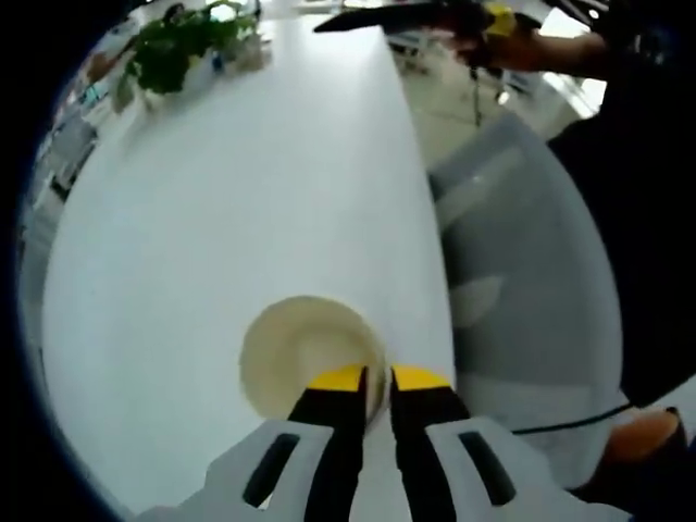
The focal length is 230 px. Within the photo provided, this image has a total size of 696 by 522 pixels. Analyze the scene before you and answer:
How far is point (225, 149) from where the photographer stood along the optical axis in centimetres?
29.4

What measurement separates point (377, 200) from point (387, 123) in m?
0.18

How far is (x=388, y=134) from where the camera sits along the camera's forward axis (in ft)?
1.13

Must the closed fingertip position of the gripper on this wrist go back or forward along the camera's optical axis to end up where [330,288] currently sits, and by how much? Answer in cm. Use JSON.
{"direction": "forward", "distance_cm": 12.5}

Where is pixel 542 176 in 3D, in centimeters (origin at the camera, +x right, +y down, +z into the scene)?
(20.2, -10.8, 20.5)

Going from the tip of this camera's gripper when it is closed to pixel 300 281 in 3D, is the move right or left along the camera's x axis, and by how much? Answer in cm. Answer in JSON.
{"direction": "left", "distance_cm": 7.7}

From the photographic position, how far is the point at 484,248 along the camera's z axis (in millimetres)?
286

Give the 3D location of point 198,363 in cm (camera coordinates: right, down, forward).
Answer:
(-20.2, 11.2, 19.5)

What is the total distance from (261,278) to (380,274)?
0.447ft

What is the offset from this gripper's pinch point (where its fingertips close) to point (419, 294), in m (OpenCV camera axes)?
(0.056, -0.020, 0.138)

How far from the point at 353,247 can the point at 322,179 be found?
110mm

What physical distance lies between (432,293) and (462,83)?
3.15 meters

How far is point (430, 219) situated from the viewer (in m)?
0.30

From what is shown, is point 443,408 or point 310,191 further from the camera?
point 310,191

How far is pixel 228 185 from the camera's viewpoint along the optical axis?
27.3 cm

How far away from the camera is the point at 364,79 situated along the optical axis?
412mm

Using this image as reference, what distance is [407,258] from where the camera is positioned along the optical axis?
274mm

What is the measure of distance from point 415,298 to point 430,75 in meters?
2.98

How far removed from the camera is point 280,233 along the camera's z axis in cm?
26.1

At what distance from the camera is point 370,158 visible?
319mm

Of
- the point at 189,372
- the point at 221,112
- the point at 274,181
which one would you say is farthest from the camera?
the point at 221,112

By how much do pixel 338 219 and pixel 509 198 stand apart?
22.1 centimetres

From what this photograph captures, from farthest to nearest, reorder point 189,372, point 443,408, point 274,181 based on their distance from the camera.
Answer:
point 274,181
point 189,372
point 443,408

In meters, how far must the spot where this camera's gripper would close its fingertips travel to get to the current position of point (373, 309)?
0.12

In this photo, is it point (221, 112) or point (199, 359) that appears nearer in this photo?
point (199, 359)

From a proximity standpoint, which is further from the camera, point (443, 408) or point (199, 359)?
point (199, 359)

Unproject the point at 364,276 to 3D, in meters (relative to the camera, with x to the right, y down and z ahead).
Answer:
(-0.008, 0.010, 0.259)
